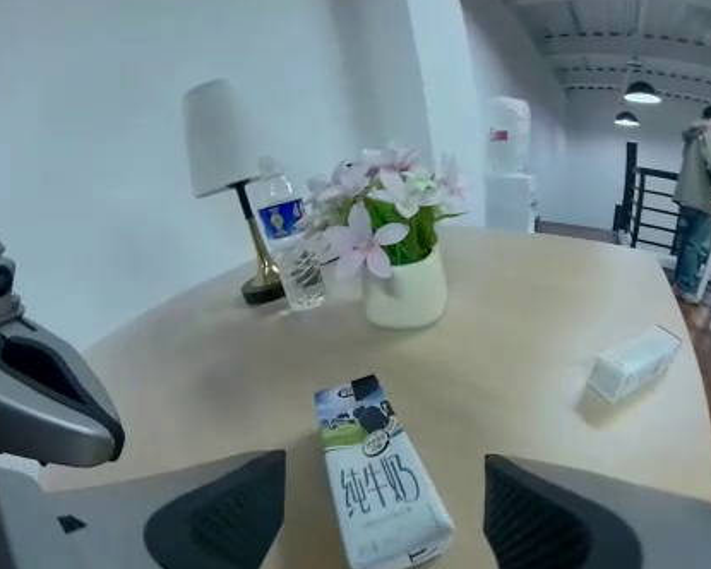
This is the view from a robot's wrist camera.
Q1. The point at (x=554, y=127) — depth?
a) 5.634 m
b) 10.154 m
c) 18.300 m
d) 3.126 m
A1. d)

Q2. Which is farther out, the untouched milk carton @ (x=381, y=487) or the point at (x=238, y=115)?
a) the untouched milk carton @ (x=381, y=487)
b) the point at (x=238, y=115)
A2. b)

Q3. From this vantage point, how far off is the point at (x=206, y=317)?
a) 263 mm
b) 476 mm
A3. b)

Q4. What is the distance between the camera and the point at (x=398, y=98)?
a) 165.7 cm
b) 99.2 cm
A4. b)

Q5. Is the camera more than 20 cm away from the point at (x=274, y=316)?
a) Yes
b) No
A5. a)

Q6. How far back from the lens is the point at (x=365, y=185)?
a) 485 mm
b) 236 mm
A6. b)

